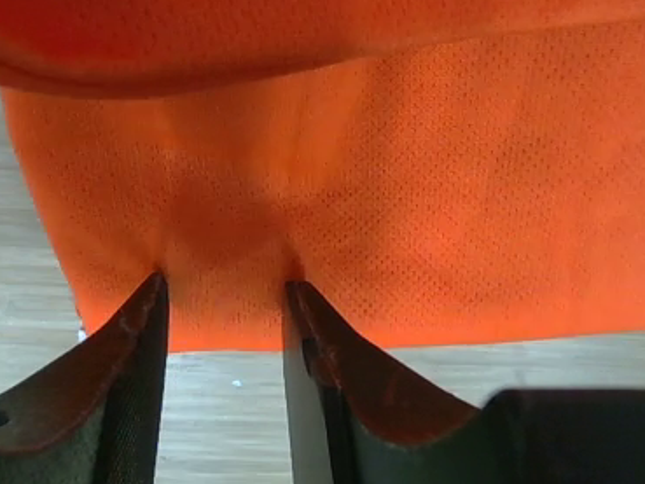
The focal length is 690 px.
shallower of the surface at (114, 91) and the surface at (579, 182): the surface at (114, 91)
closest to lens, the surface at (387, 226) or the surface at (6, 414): the surface at (6, 414)
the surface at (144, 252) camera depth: 144 mm
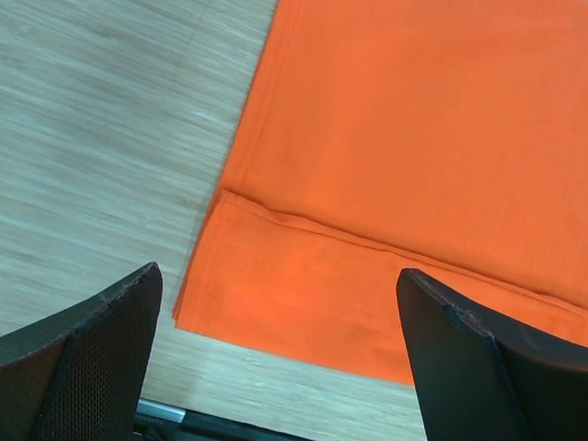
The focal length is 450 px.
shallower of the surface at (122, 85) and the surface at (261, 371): the surface at (122, 85)
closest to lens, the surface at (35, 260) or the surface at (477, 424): the surface at (477, 424)
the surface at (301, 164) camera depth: 334 mm
